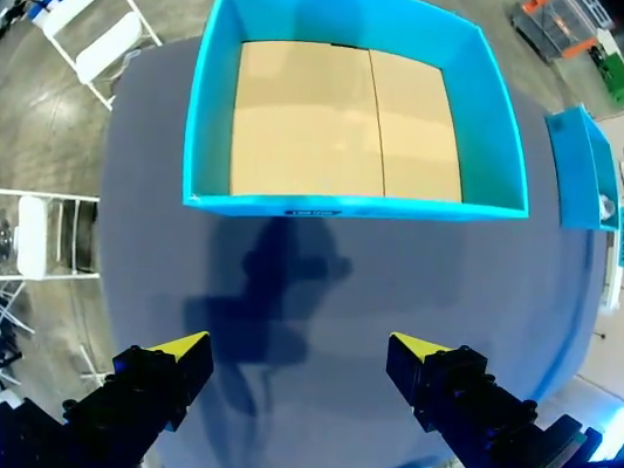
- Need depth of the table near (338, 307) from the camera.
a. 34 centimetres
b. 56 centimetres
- a
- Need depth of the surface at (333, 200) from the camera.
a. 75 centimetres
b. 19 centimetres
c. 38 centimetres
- b
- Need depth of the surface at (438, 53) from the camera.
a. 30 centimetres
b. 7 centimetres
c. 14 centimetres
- a
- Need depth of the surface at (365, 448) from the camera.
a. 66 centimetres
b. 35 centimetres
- b
